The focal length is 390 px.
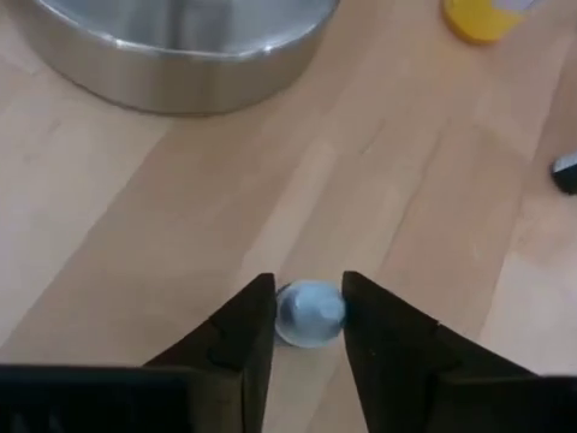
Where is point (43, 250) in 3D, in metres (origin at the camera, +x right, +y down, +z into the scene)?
(-0.078, 0.011, 0.118)

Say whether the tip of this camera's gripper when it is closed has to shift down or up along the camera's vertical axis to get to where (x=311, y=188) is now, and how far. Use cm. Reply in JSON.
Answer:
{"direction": "up", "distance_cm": 3.2}

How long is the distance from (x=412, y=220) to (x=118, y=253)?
0.116 meters

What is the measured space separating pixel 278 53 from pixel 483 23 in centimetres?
10.8

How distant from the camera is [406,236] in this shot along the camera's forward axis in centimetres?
16.3

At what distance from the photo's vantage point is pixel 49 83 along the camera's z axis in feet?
0.440

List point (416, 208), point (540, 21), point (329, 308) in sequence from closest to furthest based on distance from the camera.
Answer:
point (329, 308)
point (416, 208)
point (540, 21)

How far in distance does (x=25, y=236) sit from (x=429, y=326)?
0.119 m

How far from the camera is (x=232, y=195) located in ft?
0.474

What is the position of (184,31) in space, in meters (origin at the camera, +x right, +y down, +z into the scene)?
(-0.033, -0.058, 0.122)

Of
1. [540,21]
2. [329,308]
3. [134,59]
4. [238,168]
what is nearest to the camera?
[329,308]

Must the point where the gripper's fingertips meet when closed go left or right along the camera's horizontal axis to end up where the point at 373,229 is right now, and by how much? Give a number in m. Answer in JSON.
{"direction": "right", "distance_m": 0.031}

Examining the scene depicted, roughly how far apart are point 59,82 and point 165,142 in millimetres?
43

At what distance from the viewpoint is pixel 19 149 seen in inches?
4.90

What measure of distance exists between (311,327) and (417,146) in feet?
0.377

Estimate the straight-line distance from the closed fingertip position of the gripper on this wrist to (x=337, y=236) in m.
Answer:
0.048

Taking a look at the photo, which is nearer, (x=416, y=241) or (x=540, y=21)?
(x=416, y=241)

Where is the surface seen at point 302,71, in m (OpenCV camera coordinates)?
(0.006, -0.062, 0.169)

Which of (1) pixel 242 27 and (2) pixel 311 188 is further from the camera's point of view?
(2) pixel 311 188

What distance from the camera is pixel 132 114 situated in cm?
14.1

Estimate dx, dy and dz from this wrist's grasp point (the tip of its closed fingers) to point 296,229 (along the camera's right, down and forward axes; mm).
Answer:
(0, -16, 39)

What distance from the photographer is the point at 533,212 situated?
189 mm

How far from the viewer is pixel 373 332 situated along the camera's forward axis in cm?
7.7

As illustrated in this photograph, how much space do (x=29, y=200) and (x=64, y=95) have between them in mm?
41

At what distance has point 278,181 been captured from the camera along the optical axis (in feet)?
0.501

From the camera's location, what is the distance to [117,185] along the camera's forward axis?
13.2 centimetres

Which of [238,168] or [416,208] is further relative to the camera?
[416,208]
